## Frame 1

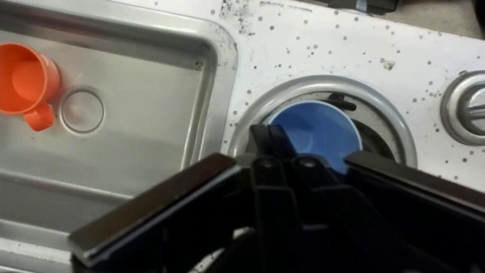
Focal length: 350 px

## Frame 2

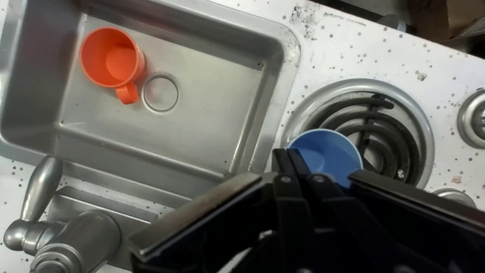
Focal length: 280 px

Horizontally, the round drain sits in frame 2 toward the left.
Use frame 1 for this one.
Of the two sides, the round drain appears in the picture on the left.
